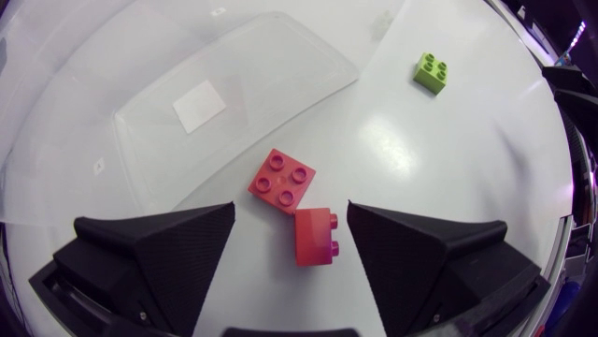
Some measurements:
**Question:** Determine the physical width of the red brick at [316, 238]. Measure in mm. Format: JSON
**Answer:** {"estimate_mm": 20}

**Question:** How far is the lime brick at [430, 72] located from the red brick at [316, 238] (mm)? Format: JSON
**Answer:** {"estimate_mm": 182}

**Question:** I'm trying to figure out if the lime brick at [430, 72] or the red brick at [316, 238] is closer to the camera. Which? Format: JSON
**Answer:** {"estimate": "red brick"}

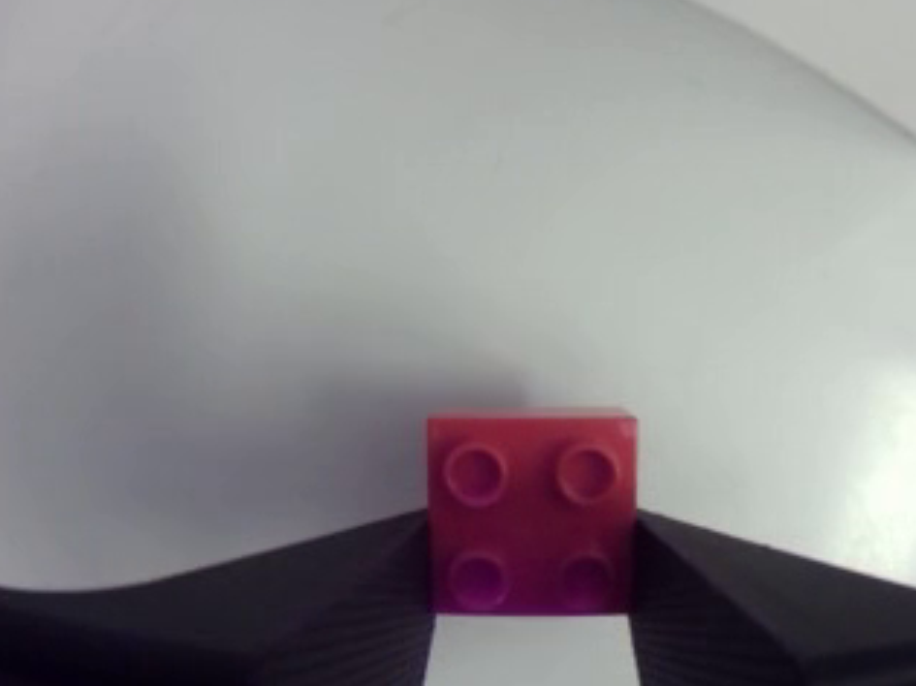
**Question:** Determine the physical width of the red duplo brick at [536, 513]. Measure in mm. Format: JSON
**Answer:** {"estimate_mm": 31}

